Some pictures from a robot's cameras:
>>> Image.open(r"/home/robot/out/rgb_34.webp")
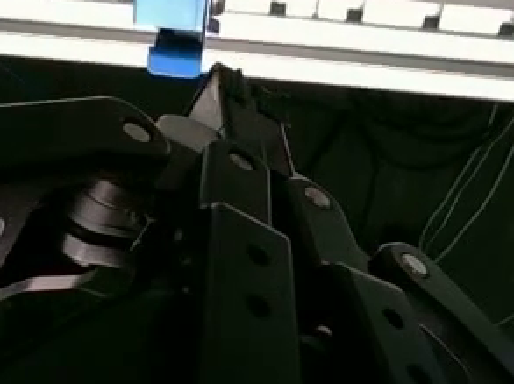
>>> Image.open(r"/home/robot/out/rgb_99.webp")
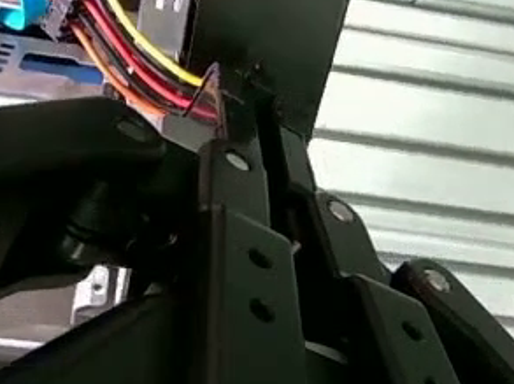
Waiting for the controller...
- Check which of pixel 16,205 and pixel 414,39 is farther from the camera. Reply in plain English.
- Between pixel 16,205 and pixel 414,39, the one lying at greater depth is pixel 414,39.
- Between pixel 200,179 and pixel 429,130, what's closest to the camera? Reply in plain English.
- In the depth comparison of pixel 200,179 and pixel 429,130, the closer one is pixel 200,179.
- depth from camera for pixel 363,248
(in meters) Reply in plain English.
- The depth of pixel 363,248 is 0.12 metres.
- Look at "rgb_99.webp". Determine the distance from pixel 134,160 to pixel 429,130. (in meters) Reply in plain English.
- The real-world distance between pixel 134,160 and pixel 429,130 is approximately 0.31 metres.
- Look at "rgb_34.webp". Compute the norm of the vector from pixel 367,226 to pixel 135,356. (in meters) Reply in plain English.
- Between pixel 367,226 and pixel 135,356, the distance is 1.43 metres.
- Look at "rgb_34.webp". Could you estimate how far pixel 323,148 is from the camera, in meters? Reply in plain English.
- The estimated depth of pixel 323,148 from the camera is 1.38 metres.
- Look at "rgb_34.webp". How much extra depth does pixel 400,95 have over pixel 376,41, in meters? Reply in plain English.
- The range offset of pixel 400,95 beyond pixel 376,41 is 0.95 metres.
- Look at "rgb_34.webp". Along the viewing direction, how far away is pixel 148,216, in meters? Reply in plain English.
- The estimated depth of pixel 148,216 from the camera is 0.11 metres.
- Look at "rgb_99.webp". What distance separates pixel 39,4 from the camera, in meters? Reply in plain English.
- Relative to the camera, pixel 39,4 sits at a depth of 0.22 metres.
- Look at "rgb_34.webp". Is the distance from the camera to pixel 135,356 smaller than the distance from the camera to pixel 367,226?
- yes
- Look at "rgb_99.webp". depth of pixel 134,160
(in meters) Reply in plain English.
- Pixel 134,160 lies at roughly 0.11 metres from the camera.
